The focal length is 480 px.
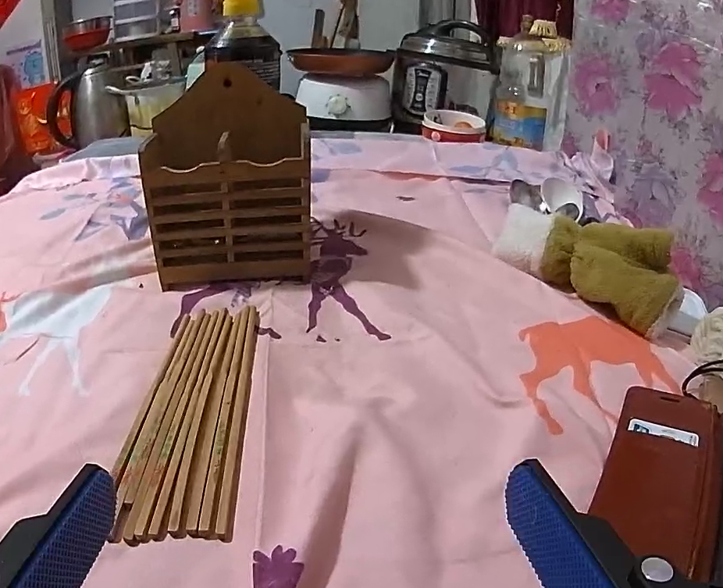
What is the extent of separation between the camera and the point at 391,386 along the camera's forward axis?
12.61 inches

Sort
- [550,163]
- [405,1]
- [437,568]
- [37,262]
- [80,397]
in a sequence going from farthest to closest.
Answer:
1. [405,1]
2. [550,163]
3. [37,262]
4. [80,397]
5. [437,568]

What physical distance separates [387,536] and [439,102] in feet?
3.147

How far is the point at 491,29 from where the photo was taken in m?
1.061

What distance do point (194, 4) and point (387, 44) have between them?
961 mm

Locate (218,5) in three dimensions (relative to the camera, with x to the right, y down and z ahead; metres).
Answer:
(-0.648, -1.414, 1.955)

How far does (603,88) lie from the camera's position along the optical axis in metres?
0.666

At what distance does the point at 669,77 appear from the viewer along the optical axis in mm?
498

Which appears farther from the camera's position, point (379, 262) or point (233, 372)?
point (379, 262)

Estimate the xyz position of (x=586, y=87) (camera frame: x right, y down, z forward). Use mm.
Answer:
(397, -363, 718)

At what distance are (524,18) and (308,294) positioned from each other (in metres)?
0.723

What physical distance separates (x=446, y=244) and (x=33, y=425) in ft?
1.321

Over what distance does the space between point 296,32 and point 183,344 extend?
2427 mm

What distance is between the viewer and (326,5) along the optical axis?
221.6cm

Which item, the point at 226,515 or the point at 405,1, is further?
the point at 405,1

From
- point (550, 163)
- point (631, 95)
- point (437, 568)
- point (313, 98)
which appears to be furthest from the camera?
point (313, 98)

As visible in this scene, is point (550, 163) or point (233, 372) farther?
point (550, 163)

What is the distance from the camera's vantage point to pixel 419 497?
24.5 centimetres

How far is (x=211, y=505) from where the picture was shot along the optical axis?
230 millimetres

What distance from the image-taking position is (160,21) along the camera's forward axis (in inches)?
76.15

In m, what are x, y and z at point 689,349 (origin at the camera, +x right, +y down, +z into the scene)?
(0.305, 0.044, 0.367)

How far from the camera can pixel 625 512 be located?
22.7 centimetres

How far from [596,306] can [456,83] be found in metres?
0.752
